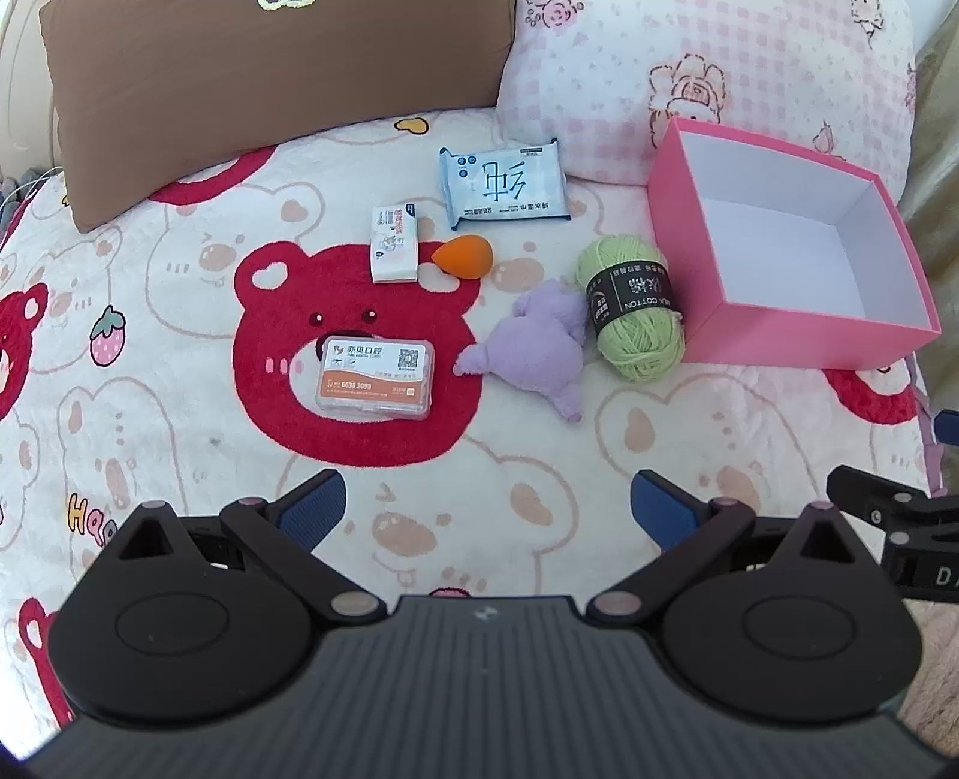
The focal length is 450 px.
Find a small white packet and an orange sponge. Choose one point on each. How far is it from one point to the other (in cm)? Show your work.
Small white packet: pixel (394, 244), depth ≈ 38.6 cm
Orange sponge: pixel (463, 256), depth ≈ 37.8 cm
Gap across the image ≈ 6.4 cm
Depth gap = 38.6 − 37.8 = 0.8 cm
Distance = √(gap across the image² + depth gap²) = √(6.4² + 0.8²) = 6.4 cm
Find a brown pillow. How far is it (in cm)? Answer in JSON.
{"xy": [270, 90], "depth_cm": 37.5}
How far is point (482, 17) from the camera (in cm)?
35.4
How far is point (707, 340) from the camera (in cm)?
32.3
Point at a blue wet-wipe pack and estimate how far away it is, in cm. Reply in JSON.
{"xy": [507, 183], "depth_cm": 40.1}
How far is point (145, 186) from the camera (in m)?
0.41
